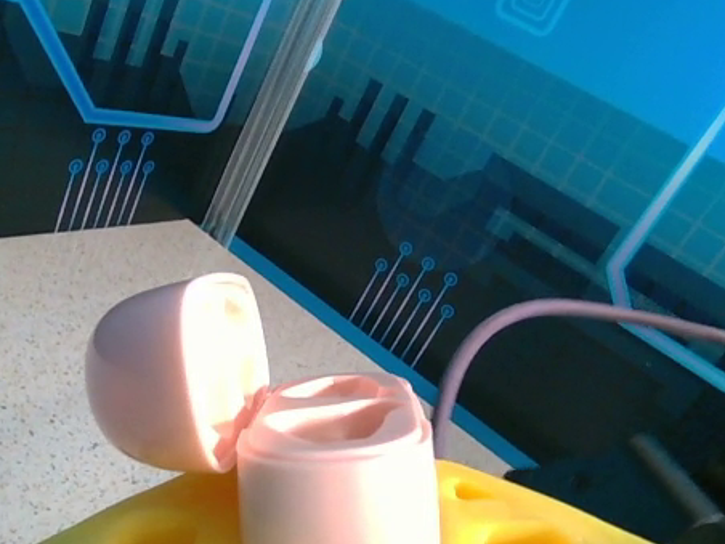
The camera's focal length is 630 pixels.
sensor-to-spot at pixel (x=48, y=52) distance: 576 mm
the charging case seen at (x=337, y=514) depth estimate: 55 mm
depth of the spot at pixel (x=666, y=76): 679 mm
